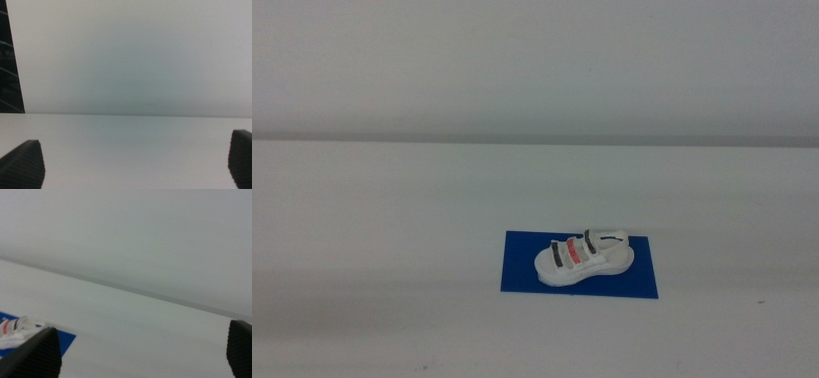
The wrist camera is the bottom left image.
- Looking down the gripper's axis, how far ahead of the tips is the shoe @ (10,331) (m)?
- 0.275 metres
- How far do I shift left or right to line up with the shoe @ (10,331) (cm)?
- 23.3 centimetres to the left
